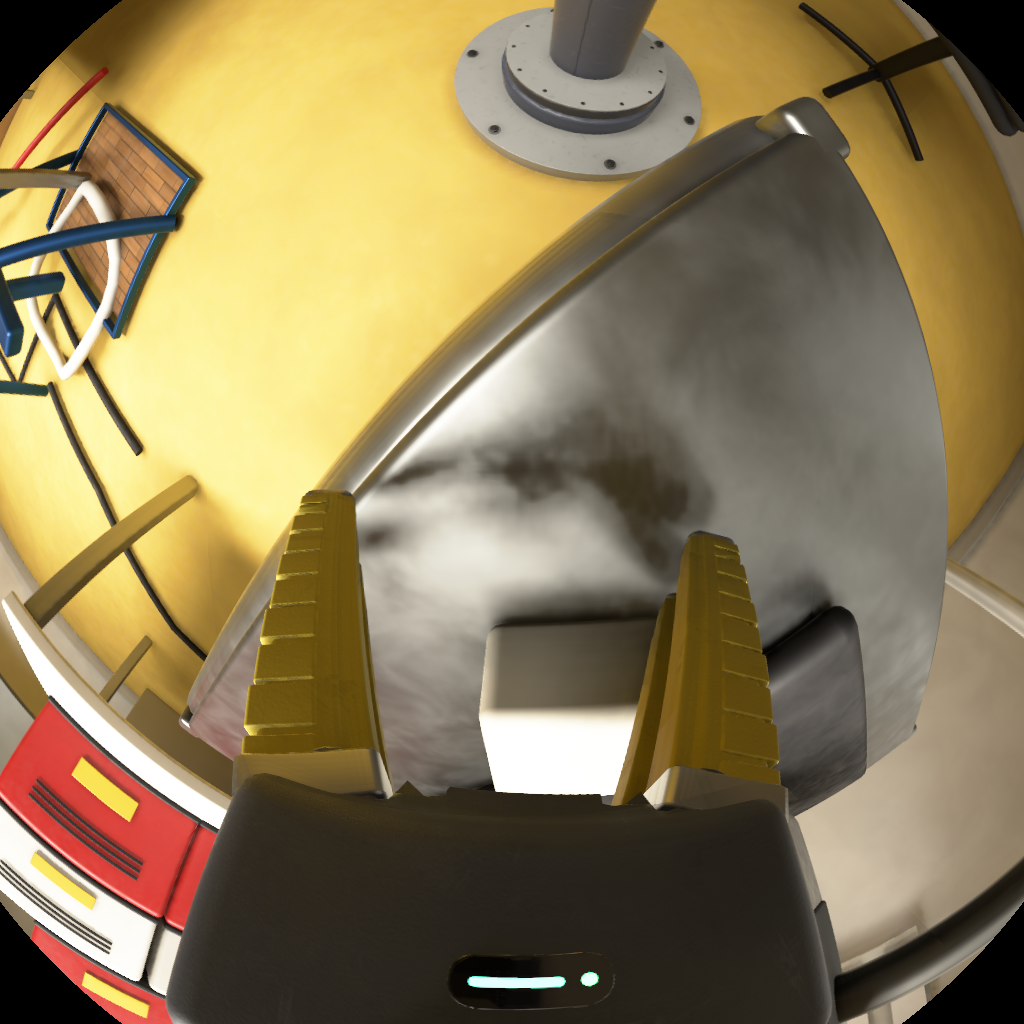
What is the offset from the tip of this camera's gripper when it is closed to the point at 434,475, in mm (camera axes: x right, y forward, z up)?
(-33, 2, 32)

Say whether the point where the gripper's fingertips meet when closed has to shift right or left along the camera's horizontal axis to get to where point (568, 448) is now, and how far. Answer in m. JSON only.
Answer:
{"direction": "right", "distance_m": 0.018}

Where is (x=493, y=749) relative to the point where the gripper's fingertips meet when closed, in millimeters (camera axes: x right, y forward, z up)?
(-10, -7, -79)

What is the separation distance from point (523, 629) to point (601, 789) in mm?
97

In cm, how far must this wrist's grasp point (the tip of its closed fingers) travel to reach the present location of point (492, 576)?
2.8

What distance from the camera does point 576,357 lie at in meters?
0.126

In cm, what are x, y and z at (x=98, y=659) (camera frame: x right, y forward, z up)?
(-332.7, 166.0, -118.7)

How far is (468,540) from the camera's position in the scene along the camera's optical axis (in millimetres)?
161

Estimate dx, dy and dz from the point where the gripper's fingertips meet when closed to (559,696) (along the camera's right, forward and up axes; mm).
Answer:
(15, -9, -53)

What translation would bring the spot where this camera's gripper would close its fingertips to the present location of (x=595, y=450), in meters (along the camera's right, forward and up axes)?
(0.028, -0.004, 0.041)

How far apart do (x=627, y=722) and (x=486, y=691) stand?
5.7cm

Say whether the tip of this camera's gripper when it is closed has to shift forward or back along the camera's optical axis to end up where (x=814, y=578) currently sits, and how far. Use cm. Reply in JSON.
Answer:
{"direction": "forward", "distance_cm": 2.3}

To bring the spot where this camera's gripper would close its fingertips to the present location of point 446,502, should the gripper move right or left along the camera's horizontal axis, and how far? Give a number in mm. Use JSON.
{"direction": "left", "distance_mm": 29}

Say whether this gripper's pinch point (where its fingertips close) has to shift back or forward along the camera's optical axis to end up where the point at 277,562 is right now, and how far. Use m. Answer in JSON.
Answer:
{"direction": "forward", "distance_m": 0.055}

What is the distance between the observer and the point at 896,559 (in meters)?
0.163

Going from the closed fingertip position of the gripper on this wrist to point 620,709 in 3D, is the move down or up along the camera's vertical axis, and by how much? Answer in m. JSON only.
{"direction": "down", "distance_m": 0.056}

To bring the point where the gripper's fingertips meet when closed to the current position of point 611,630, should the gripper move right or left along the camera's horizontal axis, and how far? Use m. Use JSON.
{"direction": "right", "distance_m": 0.042}

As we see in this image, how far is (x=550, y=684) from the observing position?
14.3 centimetres

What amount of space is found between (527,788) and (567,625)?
87 millimetres

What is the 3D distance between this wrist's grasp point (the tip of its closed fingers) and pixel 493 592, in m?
0.035
